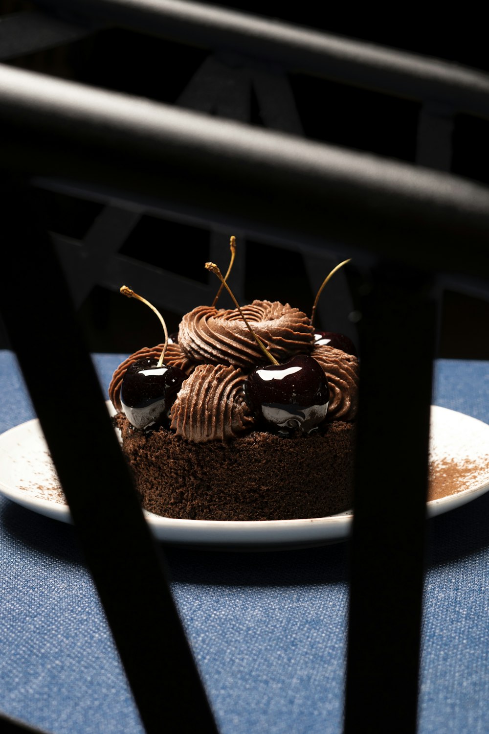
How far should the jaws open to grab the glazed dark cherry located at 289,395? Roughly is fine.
25 millimetres
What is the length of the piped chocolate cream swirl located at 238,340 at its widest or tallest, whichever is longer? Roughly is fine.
46 millimetres
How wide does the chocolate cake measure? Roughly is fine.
75 millimetres
